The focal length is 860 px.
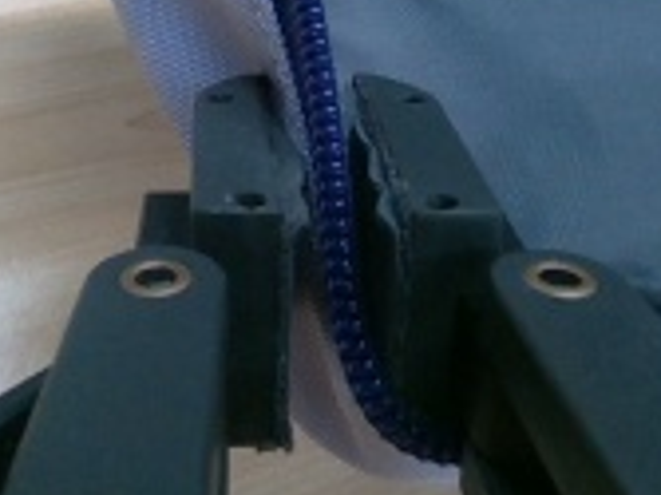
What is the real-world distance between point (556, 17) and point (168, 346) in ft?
0.34

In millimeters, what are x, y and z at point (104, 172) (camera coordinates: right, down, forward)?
(-62, -21, 231)

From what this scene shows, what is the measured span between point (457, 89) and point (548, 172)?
0.02 meters

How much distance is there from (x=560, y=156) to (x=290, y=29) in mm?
58

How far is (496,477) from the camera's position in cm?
8.2

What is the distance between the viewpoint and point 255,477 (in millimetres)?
210

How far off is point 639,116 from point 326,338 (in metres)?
0.08

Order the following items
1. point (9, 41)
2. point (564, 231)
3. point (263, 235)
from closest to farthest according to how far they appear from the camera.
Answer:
point (263, 235), point (564, 231), point (9, 41)

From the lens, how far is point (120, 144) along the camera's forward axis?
237mm

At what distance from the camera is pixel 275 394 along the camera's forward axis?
8.3 cm

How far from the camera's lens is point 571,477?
0.06 meters

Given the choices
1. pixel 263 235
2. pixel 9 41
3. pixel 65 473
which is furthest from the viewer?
pixel 9 41

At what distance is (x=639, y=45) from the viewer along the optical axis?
0.480ft

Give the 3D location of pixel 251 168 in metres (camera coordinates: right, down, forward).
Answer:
(-0.008, -0.008, 0.081)

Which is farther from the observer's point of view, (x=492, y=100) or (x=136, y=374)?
(x=492, y=100)

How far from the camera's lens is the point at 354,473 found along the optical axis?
0.22 metres

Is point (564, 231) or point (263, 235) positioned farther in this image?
point (564, 231)

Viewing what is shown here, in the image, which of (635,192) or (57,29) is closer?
(635,192)

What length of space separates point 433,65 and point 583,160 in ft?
0.09

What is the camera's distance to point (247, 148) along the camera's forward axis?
0.08 meters

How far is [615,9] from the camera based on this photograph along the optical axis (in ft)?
0.49

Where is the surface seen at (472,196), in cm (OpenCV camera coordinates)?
(1.3, -0.5, 7.9)

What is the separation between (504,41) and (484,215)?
6.8cm
